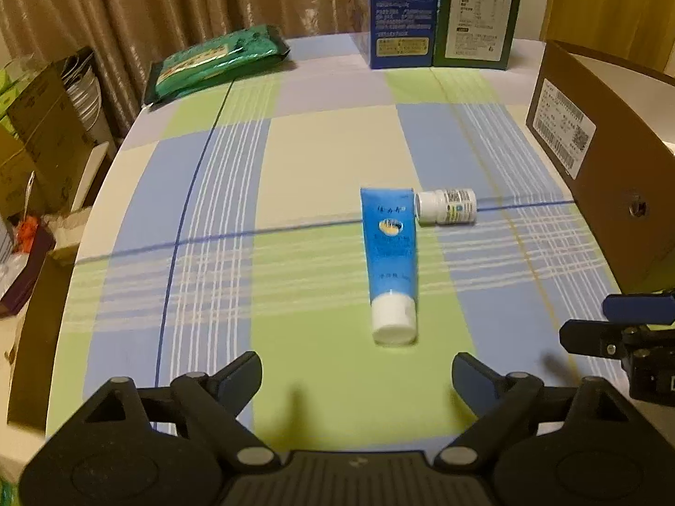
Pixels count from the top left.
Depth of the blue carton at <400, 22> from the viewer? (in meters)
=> 0.365 meters
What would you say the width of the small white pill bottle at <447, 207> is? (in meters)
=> 0.028 meters
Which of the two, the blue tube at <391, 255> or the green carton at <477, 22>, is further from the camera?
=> the green carton
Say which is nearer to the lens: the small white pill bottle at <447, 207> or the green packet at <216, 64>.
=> the small white pill bottle
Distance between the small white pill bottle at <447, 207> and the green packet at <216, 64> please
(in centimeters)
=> 38.2 centimeters
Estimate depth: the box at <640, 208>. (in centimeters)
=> 19.7 centimeters
